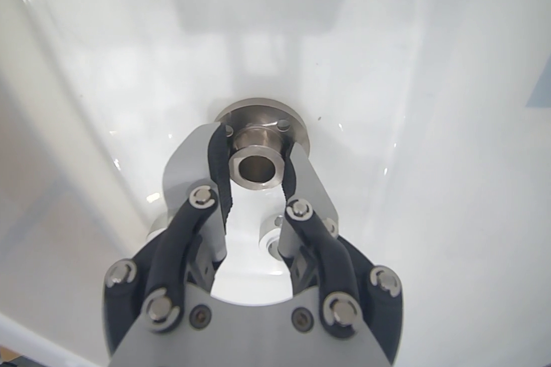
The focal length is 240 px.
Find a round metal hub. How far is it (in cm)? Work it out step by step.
Position in the image: (260, 127)
Endpoints: (254, 98), (277, 185)
Size in pixels = √((277 − 254)² + (185 − 98)²) = 90 px
True size ≈ 4.7 cm
Depth = focal length × true size ÷ size in pixels = 240 × 4.7 ÷ 90 = 12.5 cm
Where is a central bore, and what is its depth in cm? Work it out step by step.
Position in the image: (258, 169)
Endpoints: (238, 167), (275, 170)
Size in pixels = √((275 − 238)² + (170 − 167)²) = 37 px
True size ≈ 1.9 cm
Depth = focal length × true size ÷ size in pixels = 240 × 1.9 ÷ 37 = 12.3 cm
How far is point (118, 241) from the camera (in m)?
0.21
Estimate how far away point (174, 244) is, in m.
0.07
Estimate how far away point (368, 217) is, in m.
0.16
